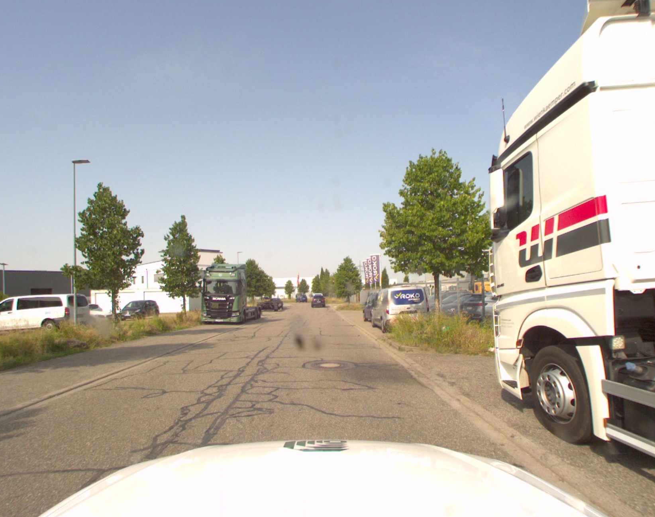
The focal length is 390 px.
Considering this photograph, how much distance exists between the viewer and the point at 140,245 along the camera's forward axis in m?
15.6

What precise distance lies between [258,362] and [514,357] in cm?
566

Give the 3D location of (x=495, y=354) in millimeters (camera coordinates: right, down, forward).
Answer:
(2140, 1223, 4981)

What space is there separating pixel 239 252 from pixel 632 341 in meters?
54.1

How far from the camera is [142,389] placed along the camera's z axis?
6.38m

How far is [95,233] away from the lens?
14177 mm

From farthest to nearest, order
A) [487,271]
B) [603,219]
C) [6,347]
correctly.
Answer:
1. [6,347]
2. [487,271]
3. [603,219]

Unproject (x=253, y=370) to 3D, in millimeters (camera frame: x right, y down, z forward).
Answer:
(-1551, 2303, 7808)

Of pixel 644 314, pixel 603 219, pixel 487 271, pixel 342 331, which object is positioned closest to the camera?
pixel 603 219

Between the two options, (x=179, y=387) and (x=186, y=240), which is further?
(x=186, y=240)

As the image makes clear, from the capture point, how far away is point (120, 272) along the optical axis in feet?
48.4

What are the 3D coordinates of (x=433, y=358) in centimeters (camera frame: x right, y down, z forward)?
(236, 223, 865)

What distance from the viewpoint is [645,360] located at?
310 cm

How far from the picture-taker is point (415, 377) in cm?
705

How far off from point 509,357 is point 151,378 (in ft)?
21.3

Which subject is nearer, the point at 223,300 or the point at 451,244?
the point at 451,244

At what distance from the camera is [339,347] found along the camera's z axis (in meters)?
11.1

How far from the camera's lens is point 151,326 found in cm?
1750

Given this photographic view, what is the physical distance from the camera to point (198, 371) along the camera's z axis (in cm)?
787

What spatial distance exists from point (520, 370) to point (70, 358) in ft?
34.8

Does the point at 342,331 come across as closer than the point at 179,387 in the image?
No

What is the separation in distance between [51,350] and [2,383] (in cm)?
380

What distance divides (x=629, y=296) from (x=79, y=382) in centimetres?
850
